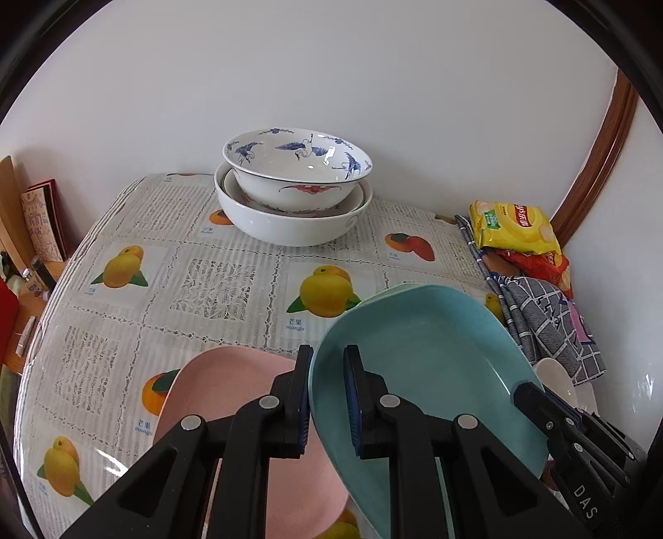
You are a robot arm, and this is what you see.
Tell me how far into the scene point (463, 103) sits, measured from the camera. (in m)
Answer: I'd say 0.298 meters.
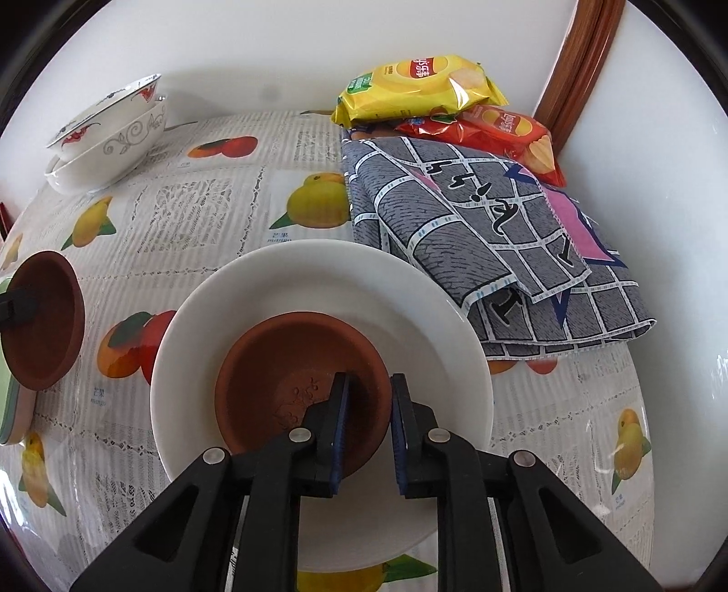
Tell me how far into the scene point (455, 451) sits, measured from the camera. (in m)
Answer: I'd say 0.069 meters.
